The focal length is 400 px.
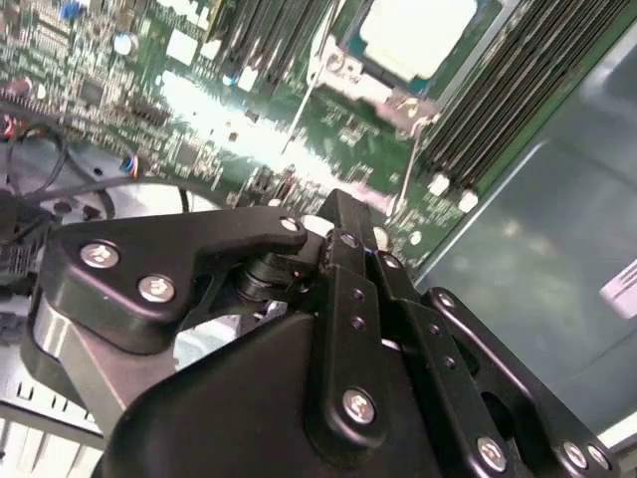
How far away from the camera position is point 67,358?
0.236 feet

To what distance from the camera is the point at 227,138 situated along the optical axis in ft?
0.744

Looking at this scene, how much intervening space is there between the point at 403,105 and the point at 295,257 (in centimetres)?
13.1

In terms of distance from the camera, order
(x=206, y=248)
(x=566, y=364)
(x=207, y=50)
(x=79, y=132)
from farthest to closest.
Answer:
(x=566, y=364) → (x=79, y=132) → (x=207, y=50) → (x=206, y=248)

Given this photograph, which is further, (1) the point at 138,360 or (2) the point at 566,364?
(2) the point at 566,364

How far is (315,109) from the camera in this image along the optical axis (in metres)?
0.217

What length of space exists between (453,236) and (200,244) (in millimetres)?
194

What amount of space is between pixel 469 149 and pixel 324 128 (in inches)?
3.24

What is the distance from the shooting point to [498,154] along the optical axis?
0.733 ft

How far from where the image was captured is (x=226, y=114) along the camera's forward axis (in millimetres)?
220

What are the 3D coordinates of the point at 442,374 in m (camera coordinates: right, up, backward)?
(0.026, -0.029, -0.083)

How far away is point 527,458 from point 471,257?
168mm

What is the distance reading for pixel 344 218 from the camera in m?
0.147

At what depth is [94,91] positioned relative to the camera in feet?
0.706

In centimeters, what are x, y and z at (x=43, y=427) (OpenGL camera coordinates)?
(-16.6, -11.6, -23.6)

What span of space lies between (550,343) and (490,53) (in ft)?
0.666

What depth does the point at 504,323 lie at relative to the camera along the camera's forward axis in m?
0.270

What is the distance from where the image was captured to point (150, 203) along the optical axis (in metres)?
0.265

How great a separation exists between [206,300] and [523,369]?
0.284 feet

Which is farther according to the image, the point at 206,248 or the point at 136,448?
the point at 206,248

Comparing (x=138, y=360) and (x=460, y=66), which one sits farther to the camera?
(x=460, y=66)

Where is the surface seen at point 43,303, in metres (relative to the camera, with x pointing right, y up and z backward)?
(-0.050, -0.012, -0.072)

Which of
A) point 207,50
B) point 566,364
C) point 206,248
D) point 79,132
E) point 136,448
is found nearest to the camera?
point 136,448
